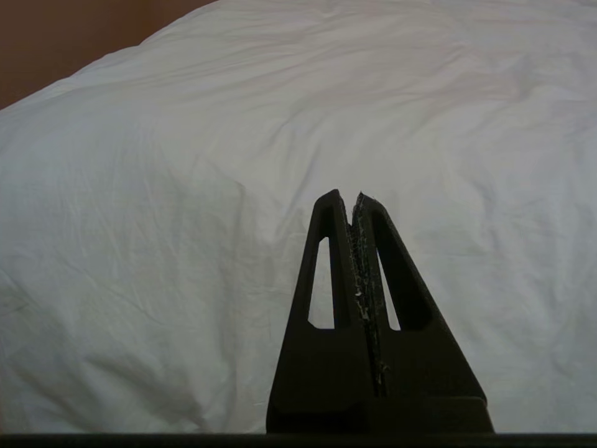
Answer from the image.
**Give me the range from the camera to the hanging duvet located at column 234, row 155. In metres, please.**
About 0.421 metres from the camera.

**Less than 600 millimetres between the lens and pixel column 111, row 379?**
yep

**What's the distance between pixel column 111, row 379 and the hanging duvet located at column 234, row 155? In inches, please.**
It's about 10.3 inches.

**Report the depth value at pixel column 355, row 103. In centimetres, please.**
Somewhere near 47.8 centimetres.

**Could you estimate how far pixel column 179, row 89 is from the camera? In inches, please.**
About 20.6 inches from the camera.

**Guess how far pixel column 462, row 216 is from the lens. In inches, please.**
Depth: 14.8 inches.

